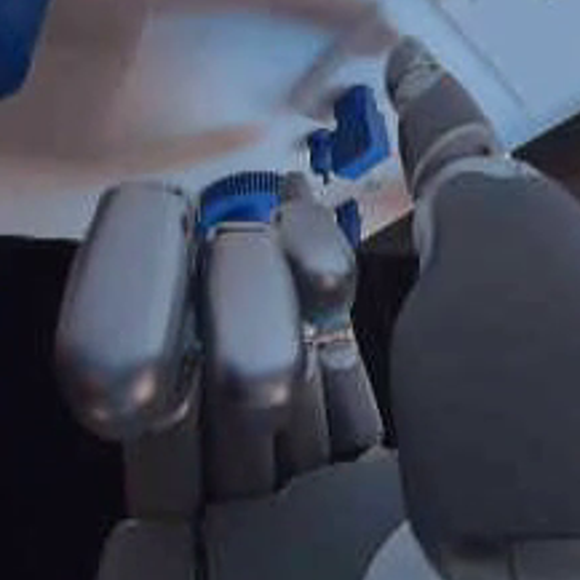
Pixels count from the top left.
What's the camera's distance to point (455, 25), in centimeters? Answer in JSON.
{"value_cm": 10.3}
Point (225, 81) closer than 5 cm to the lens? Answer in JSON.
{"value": false}
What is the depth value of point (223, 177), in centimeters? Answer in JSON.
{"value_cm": 19.6}
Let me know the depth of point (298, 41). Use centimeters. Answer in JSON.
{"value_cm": 11.6}
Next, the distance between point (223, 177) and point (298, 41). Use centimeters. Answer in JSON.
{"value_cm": 9.1}
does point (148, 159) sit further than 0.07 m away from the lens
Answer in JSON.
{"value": true}
